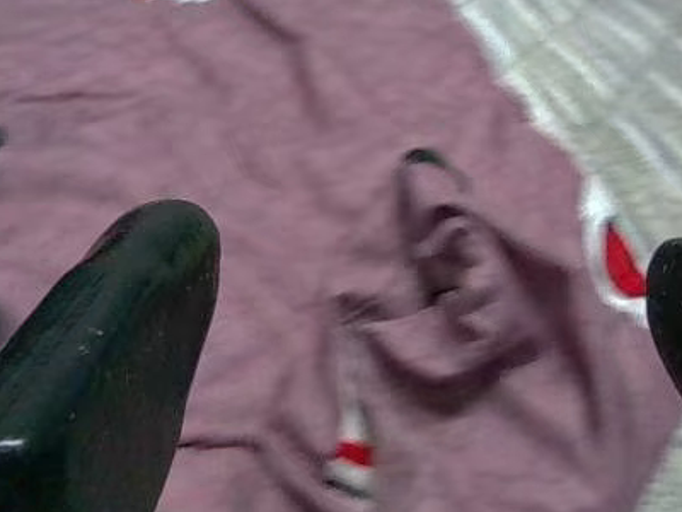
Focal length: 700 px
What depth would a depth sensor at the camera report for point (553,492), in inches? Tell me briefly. 8.9 in, roughly.
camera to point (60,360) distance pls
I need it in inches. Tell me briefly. 2.5 in or so.
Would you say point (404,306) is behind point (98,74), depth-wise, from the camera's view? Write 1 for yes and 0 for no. 0
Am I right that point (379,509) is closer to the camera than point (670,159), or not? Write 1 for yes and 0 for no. 1
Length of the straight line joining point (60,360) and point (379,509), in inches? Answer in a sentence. It's about 6.5 in.
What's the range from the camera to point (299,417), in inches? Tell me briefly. Roughly 9.6 in.
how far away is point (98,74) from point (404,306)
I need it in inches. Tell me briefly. Looks like 12.7 in.
